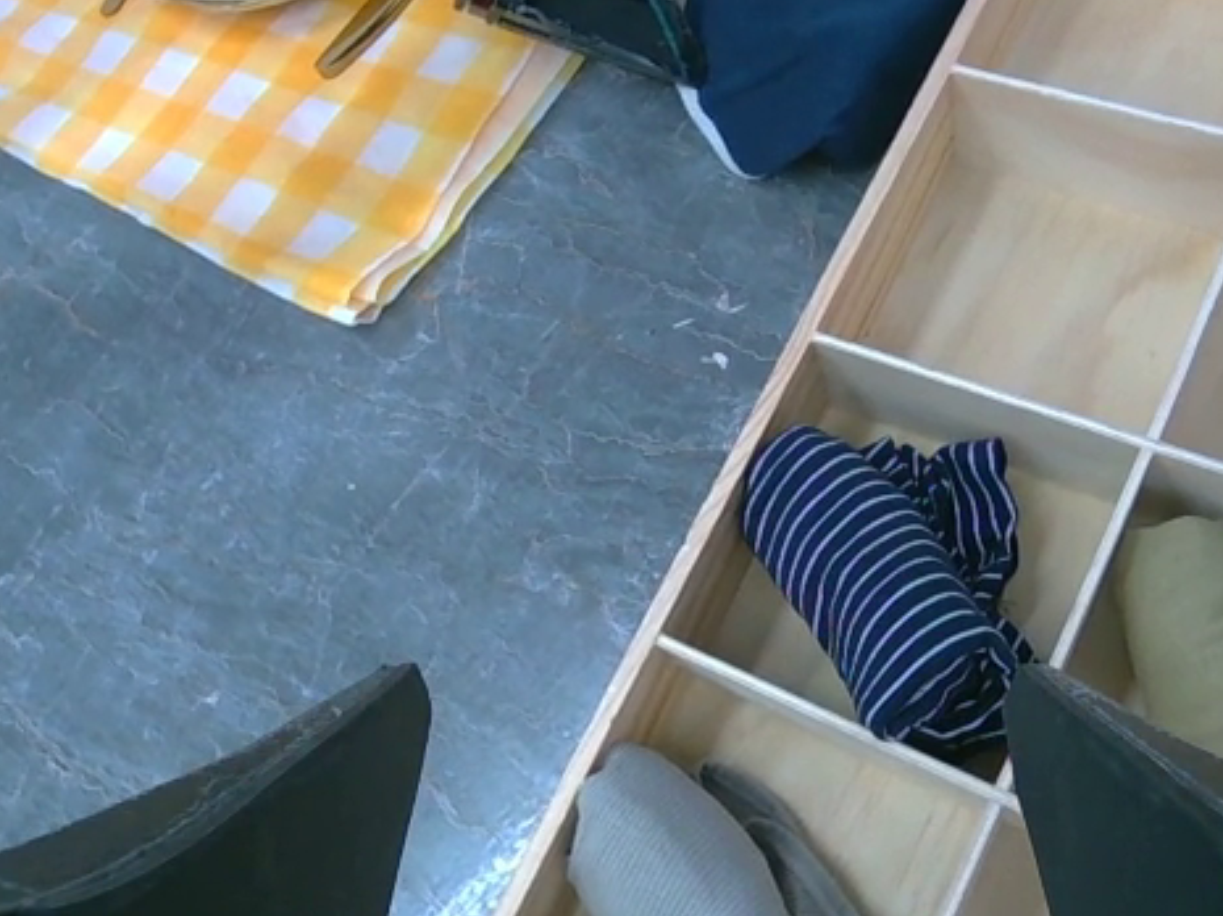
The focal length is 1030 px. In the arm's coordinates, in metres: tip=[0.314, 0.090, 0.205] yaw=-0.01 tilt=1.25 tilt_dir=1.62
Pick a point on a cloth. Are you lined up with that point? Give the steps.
Cloth: at (887, 546)
Going straight down, the gripper lands at: (844, 840)
Offset right in the picture ~ 0.022 m
Offset up in the picture ~ 0.071 m
Picture right, in the arm's axes = (cos(yaw), sin(yaw)) = (cos(-0.01), sin(-0.01)) = (1.000, -0.010)
Picture up, in the arm's axes = (-sin(yaw), cos(yaw)) = (0.010, 1.000)
Move = offset right * picture right + offset up * picture up = 0.022 * (1.000, -0.010) + 0.071 * (0.010, 1.000) = (0.023, 0.071) m
New position = tip + move = (0.314, 0.090) + (0.023, 0.071) = (0.337, 0.161) m
Length of the move = sqrt(0.023**2 + 0.071**2) = 0.075 m
Lined up (within 0.02 m)? 0.075 >= 0.02, so no
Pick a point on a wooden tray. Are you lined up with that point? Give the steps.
Wooden tray: at (1077, 222)
Going straight down, the gripper lands at: (844, 840)
Offset right in the picture ~ 0.097 m
Offset up in the picture ~ 0.211 m
Picture right, in the arm's axes = (cos(yaw), sin(yaw)) = (cos(-0.01), sin(-0.01)) = (1.000, -0.010)
Picture up, in the arm's axes = (-sin(yaw), cos(yaw)) = (0.010, 1.000)
Move = offset right * picture right + offset up * picture up = 0.097 * (1.000, -0.010) + 0.211 * (0.010, 1.000) = (0.099, 0.210) m
New position = tip + move = (0.314, 0.090) + (0.099, 0.210) = (0.413, 0.300) m
Length of the move = sqrt(0.099**2 + 0.210**2) = 0.232 m
Lined up (within 0.02 m)? 0.232 >= 0.02, so no
